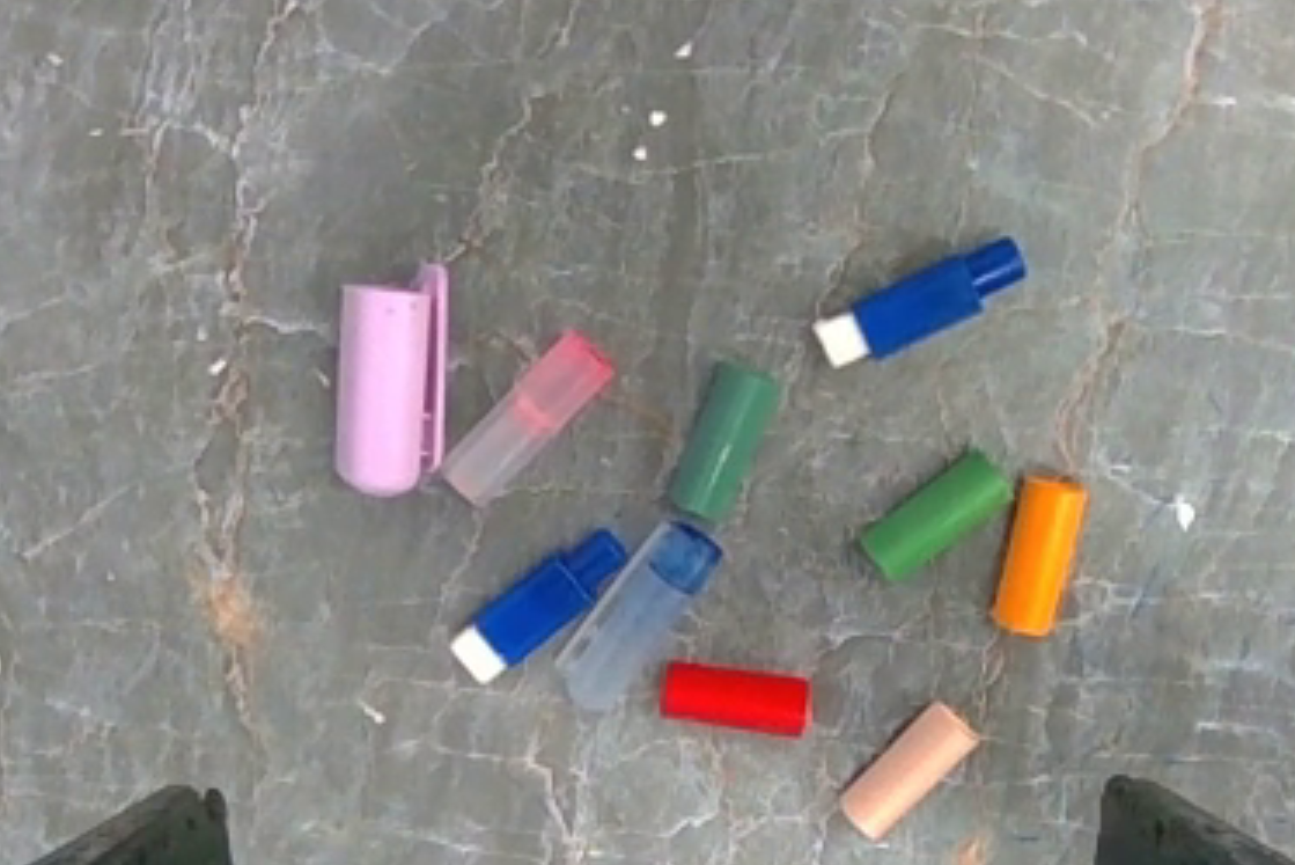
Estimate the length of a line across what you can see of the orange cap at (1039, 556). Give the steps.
True size ≈ 3.2 cm
Edge pixels: (1019, 634), (1060, 477)
Size in the image = √((1060 − 1019)² + (634 − 477)²) = 162 px
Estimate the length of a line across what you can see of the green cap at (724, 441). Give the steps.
True size ≈ 3.1 cm
Edge pixels: (697, 515), (752, 369)
Size in the image = √((752 − 697)² + (515 − 369)²) = 156 px
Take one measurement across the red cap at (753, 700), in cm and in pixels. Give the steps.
True size ≈ 3.0 cm
Edge pixels: (665, 686), (809, 710)
Size in the image = √((809 − 665)² + (710 − 686)²) = 146 px
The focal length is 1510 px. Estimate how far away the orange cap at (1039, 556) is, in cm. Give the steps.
Distance = focal length × true size / size in the image = 1510 × 3.2 / 162 = 29.8 cm
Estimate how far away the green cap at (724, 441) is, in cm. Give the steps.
Distance = focal length × true size / size in the image = 1510 × 3.1 / 156 = 30.0 cm
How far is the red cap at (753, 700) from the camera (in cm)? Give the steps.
Distance = focal length × true size / size in the image = 1510 × 3.0 / 146 = 31.0 cm
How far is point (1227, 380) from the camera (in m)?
0.299
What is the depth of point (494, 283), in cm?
30.1
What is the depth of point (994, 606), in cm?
30.6
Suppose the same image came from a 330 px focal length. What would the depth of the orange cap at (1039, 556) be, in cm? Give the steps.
Distance = focal length × true size / size in the image = 330 × 3.2 / 162 = 6.5 cm
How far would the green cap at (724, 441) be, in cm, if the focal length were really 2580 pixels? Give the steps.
Distance = focal length × true size / size in the image = 2580 × 3.1 / 156 = 51.3 cm
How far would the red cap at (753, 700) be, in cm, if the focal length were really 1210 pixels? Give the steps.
Distance = focal length × true size / size in the image = 1210 × 3.0 / 146 = 24.9 cm
